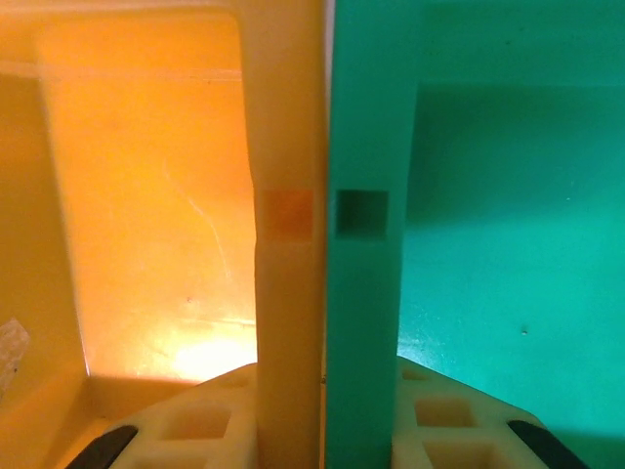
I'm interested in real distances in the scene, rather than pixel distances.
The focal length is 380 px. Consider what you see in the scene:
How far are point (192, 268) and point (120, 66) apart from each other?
0.073m

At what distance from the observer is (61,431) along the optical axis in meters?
0.147

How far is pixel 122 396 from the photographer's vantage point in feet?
0.534

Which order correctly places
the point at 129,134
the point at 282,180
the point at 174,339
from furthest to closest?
the point at 174,339 > the point at 129,134 > the point at 282,180

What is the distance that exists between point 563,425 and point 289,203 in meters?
0.147

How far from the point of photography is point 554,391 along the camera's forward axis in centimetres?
13.4

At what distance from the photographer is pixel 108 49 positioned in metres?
0.124

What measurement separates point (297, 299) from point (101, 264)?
0.404 ft

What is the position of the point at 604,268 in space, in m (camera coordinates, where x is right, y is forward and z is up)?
(0.092, 0.120, -0.011)

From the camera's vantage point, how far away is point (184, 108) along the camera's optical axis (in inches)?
4.93

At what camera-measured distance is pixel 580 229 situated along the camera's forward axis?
11.7 cm

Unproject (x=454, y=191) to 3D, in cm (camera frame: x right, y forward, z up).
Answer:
(4.3, 11.9, 1.3)

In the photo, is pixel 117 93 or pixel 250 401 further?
pixel 117 93

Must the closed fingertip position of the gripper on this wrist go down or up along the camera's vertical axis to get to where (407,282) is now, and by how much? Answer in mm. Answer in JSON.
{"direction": "up", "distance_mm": 19}

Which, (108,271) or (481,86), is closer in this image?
(481,86)

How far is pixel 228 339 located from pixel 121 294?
0.046 m

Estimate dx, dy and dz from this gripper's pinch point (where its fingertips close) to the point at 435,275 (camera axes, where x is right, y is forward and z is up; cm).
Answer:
(3.9, 3.4, 2.2)

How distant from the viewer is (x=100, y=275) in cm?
14.8

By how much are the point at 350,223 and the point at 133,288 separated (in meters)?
0.128

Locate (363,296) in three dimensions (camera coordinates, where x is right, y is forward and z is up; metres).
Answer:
(0.006, 0.050, -0.008)

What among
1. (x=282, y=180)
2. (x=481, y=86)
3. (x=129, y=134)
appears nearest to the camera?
(x=282, y=180)

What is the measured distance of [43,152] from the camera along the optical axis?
13.4 cm

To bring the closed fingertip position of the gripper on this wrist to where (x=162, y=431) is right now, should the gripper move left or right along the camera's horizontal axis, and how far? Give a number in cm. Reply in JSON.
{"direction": "left", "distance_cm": 2.6}

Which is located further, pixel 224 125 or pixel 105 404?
pixel 105 404

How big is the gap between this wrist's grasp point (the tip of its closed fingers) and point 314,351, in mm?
42

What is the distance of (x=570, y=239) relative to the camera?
0.389 ft

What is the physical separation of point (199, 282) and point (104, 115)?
6.7 cm
